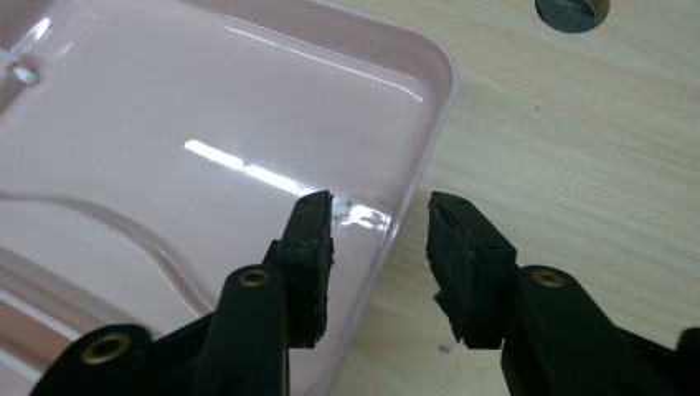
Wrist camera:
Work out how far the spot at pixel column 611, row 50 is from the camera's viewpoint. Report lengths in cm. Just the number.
24.3

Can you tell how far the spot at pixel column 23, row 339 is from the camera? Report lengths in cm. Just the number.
22.4

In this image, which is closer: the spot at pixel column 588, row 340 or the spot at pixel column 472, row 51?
spot at pixel column 588, row 340

